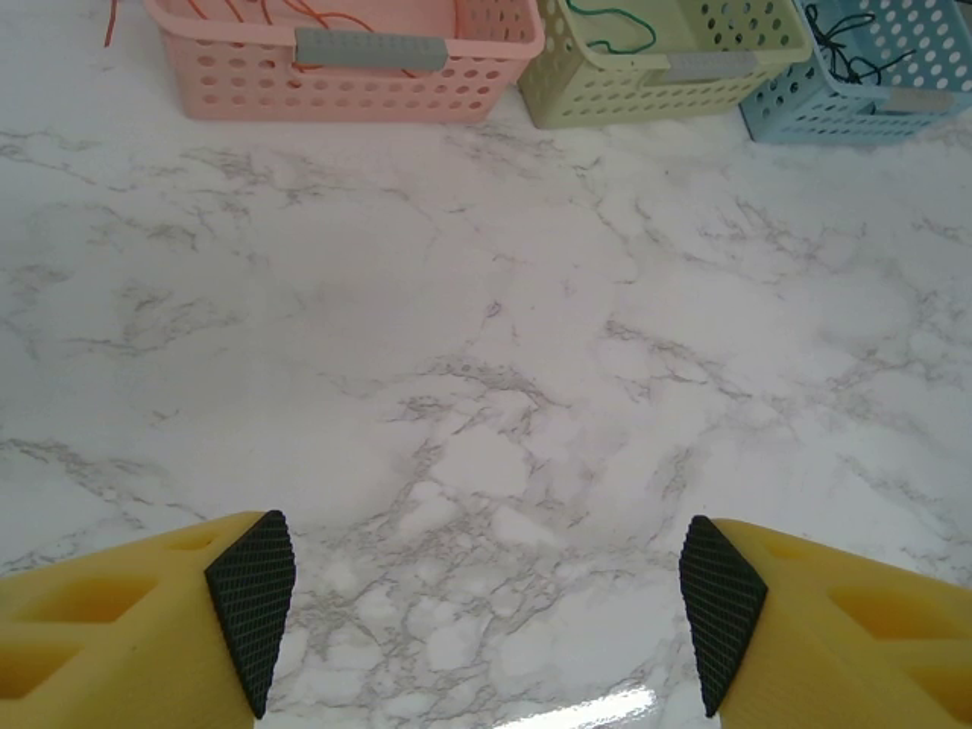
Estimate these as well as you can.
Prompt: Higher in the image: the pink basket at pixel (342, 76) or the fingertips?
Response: In the image, the pink basket at pixel (342, 76) appears higher than the fingertips.

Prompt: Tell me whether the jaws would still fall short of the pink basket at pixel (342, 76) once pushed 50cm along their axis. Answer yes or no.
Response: no

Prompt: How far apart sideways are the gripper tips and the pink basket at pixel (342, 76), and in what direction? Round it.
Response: It's 3in to the left.

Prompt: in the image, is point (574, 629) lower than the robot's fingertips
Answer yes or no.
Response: Yes.

